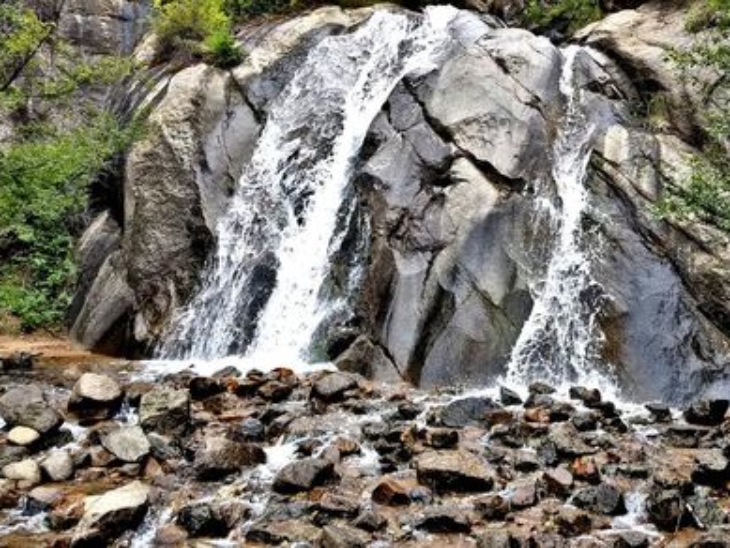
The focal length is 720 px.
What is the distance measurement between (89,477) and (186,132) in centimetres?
1232

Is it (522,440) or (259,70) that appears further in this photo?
(259,70)

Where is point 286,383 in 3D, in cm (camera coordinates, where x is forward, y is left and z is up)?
(1201, 128, -181)

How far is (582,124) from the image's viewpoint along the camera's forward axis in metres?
16.0

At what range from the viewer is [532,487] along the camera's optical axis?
7601 millimetres

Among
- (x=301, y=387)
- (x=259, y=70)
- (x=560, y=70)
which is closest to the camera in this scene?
(x=301, y=387)

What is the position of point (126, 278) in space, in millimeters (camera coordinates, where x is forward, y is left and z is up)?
(17795, 5674, -113)

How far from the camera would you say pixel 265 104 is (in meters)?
19.7

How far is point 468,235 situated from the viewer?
13.6m

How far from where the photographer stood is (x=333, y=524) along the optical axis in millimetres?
6722

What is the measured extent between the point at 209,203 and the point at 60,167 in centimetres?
352

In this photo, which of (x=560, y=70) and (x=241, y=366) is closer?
(x=241, y=366)

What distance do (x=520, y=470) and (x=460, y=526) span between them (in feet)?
5.74

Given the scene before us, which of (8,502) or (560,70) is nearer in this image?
(8,502)

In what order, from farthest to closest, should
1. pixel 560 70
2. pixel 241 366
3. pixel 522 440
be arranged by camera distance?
pixel 560 70, pixel 241 366, pixel 522 440

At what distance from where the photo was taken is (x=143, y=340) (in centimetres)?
1662

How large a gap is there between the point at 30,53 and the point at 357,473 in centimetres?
1030

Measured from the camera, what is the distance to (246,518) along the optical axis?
7.12 m

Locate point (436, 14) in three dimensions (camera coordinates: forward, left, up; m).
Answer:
(21.12, -2.11, 7.65)

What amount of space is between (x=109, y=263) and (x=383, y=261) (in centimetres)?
801

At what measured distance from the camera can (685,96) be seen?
52.3 ft

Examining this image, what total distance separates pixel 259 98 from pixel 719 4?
1338 centimetres

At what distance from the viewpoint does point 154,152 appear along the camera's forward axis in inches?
739
